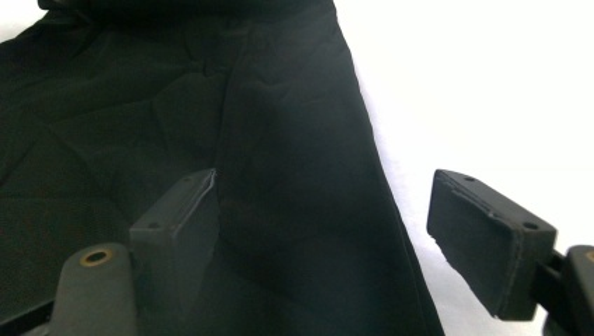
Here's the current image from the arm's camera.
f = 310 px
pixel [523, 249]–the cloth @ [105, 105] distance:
8.6 inches
